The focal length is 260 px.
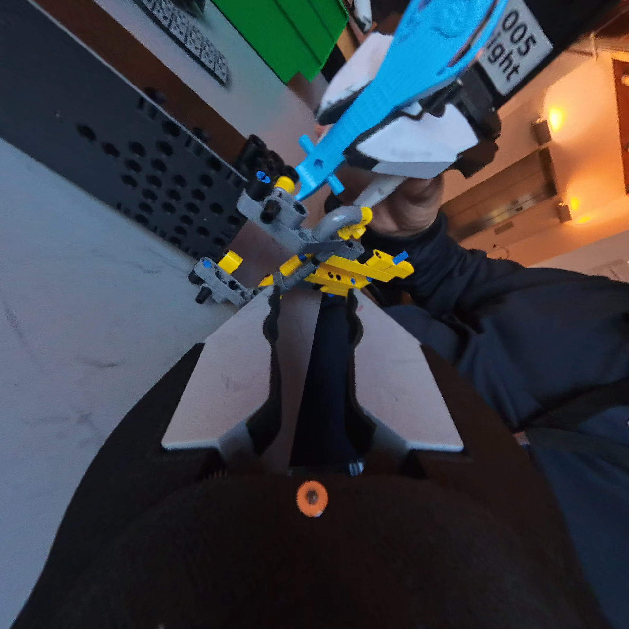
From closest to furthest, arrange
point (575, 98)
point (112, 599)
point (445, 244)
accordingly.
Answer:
1. point (112, 599)
2. point (445, 244)
3. point (575, 98)

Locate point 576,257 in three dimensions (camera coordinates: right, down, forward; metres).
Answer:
(2.851, -0.625, 2.869)

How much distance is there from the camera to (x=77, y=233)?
11.2 cm

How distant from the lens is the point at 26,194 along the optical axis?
4.11 inches

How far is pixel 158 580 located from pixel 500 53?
0.893 ft

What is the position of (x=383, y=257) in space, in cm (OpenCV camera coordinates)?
(4.5, -3.7, 17.1)

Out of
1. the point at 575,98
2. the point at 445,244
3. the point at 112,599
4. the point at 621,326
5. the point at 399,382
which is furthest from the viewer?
the point at 575,98

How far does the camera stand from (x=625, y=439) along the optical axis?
19.0 centimetres

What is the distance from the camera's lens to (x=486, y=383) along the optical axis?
0.738ft

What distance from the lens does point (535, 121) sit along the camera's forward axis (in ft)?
13.951

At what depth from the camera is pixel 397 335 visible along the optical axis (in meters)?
0.098

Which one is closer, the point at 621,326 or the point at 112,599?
the point at 112,599

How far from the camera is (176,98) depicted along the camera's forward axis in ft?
0.296

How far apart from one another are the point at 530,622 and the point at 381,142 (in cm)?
12.5

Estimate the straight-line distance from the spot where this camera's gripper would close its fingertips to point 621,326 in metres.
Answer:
0.305

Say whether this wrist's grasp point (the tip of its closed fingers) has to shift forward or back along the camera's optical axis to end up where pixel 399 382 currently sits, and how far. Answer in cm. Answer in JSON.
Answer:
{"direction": "back", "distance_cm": 7.4}

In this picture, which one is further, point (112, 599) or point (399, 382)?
point (399, 382)

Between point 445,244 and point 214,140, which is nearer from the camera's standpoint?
point 214,140

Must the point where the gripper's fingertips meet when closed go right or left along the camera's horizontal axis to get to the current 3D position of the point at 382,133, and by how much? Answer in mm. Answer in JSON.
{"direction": "right", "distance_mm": 26}

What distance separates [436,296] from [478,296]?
58 mm

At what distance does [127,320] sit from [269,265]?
10.4cm

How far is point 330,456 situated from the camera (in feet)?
0.577

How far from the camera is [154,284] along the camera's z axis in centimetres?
12.9

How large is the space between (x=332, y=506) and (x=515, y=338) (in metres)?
0.290

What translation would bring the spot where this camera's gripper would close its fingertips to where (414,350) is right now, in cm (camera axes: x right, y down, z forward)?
(3.5, 2.7, -6.2)

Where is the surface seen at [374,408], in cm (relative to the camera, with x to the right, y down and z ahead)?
(1.6, 2.5, 7.1)

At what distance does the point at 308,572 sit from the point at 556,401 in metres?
0.268
